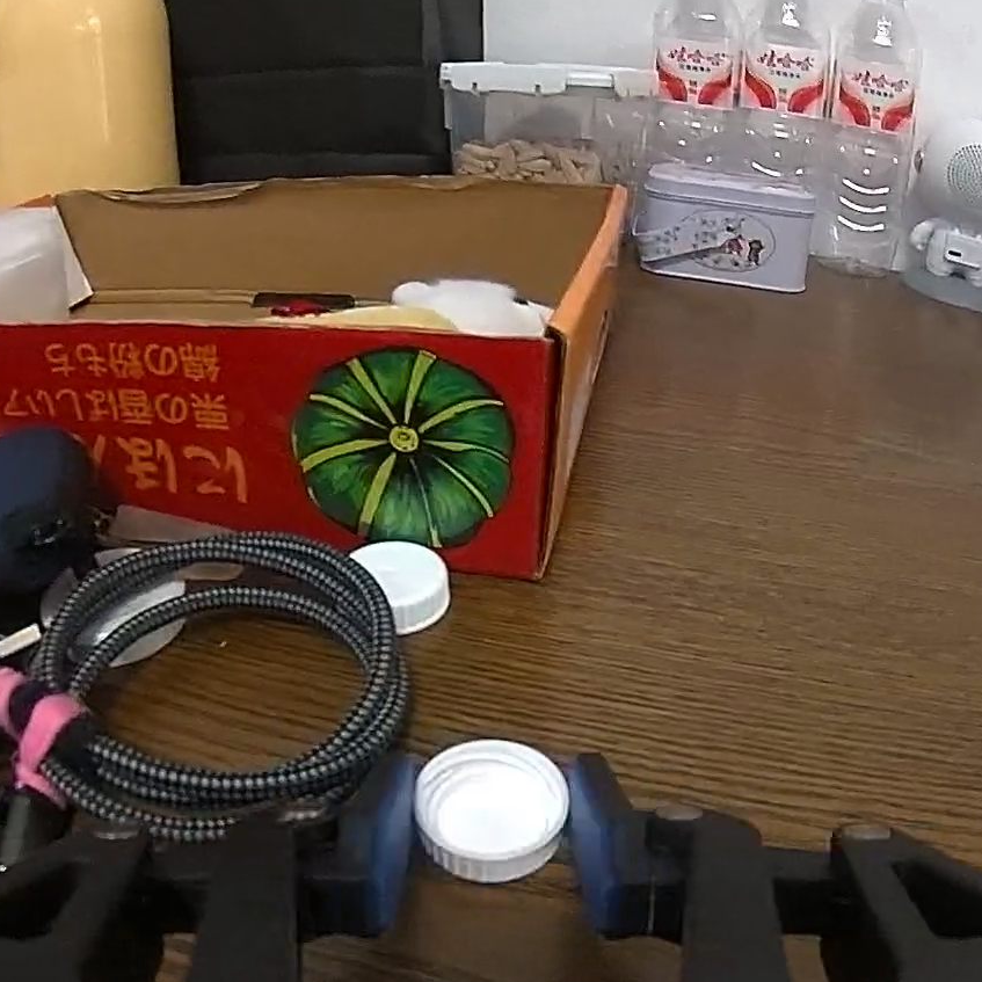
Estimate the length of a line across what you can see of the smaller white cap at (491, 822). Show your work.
Real span ≈ 2.6 cm
Edges: (491, 740), (491, 884)
Apparent span = 884 - 740 = 144 px
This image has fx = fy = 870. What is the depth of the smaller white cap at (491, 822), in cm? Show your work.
Distance = focal length · real span / apparent span = 870 · 2.6 / 144 = 15.7 cm
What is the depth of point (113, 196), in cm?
41.9
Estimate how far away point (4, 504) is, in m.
0.18
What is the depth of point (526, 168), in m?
0.49
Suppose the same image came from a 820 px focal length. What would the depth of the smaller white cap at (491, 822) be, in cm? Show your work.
Distance = focal length · real span / apparent span = 820 · 2.6 / 144 = 14.8 cm
